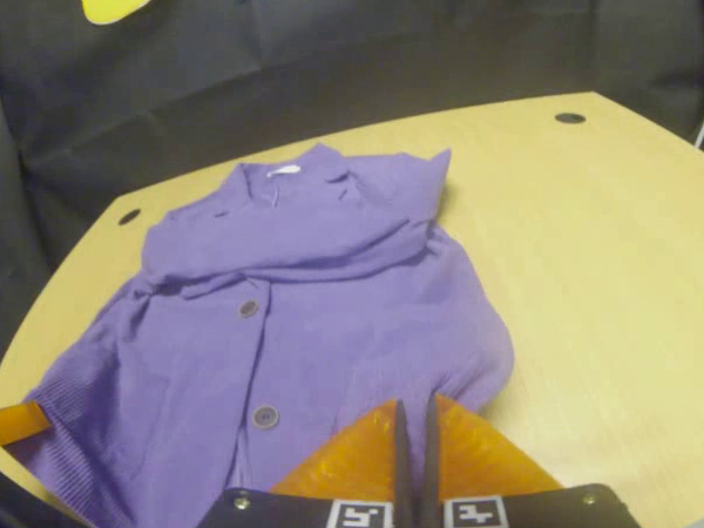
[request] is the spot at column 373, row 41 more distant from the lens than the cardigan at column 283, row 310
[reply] yep
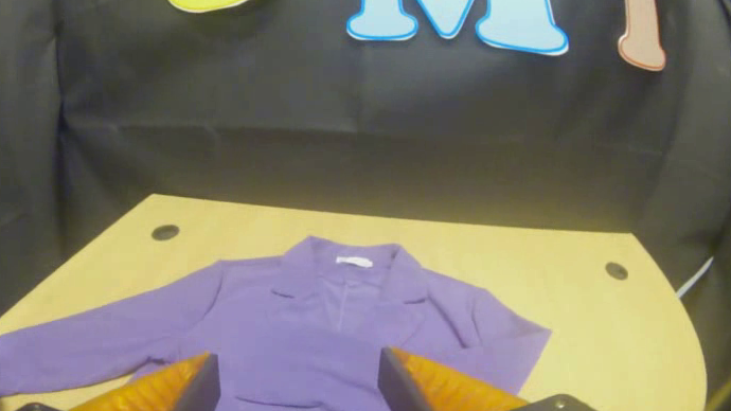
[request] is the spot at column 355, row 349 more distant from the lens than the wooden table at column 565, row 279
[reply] nope
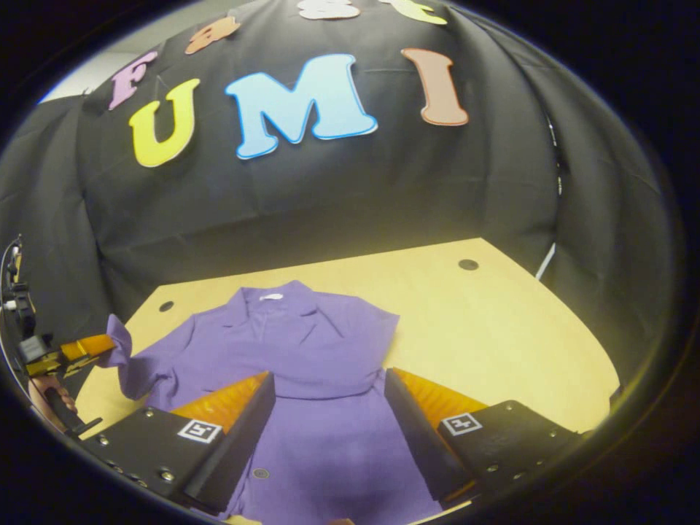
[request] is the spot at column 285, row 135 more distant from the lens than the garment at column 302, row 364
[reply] yep
